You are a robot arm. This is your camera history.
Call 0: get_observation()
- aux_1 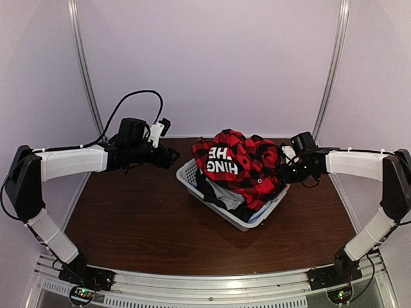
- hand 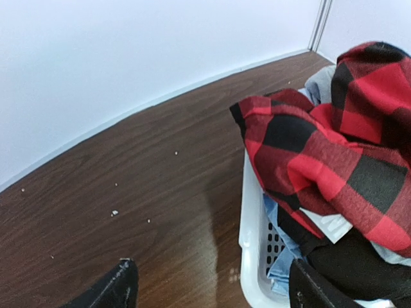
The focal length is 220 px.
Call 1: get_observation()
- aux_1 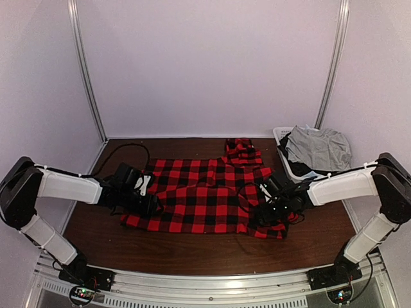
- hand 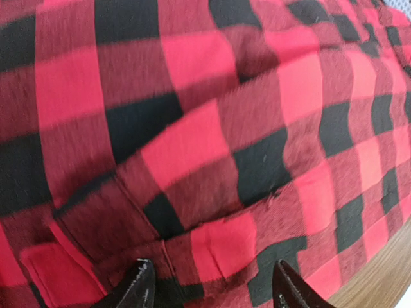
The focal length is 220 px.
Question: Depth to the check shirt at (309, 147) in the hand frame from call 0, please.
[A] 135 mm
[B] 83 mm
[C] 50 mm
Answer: [A] 135 mm

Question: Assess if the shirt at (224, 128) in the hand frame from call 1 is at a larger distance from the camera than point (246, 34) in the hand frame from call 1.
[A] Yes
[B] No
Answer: [B] No

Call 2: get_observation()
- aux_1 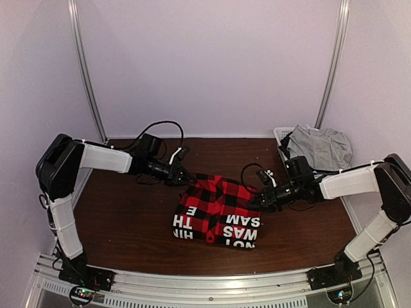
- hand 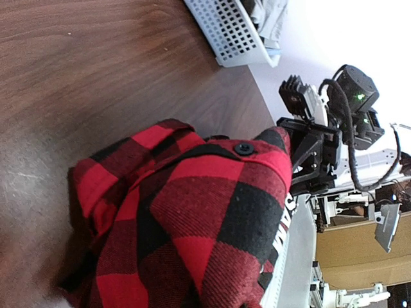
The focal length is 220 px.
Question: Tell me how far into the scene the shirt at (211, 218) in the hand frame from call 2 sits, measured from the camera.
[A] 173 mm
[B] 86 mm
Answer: [B] 86 mm

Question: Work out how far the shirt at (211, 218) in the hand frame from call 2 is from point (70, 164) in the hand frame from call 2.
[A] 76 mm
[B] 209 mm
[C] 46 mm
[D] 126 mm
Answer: [D] 126 mm

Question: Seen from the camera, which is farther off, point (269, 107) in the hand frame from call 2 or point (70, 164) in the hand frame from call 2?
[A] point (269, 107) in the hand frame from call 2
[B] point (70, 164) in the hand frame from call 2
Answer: [A] point (269, 107) in the hand frame from call 2

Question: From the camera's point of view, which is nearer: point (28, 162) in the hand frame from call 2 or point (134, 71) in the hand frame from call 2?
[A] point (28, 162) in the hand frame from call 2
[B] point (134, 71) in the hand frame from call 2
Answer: [A] point (28, 162) in the hand frame from call 2

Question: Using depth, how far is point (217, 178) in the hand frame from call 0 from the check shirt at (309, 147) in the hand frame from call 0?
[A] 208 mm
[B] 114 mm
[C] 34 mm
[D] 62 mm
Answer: [A] 208 mm

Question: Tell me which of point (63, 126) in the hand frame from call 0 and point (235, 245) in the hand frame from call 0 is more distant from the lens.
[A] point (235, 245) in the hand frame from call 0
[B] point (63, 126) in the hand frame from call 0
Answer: [B] point (63, 126) in the hand frame from call 0

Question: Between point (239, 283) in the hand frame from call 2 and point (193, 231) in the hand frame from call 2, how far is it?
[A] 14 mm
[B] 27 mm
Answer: [B] 27 mm

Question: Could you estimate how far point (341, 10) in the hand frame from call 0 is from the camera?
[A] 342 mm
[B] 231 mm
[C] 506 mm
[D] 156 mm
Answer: [C] 506 mm

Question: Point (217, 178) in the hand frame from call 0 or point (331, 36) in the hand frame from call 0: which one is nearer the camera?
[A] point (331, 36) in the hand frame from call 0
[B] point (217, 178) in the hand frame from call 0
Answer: [B] point (217, 178) in the hand frame from call 0

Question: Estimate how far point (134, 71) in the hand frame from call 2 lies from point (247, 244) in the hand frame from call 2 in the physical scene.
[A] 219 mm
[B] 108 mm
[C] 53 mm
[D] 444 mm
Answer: [A] 219 mm

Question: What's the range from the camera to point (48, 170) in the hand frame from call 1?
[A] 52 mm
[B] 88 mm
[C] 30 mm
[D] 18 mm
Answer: [B] 88 mm

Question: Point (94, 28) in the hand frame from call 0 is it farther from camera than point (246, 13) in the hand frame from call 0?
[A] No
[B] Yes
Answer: [A] No

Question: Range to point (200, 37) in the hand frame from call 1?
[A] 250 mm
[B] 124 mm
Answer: [B] 124 mm

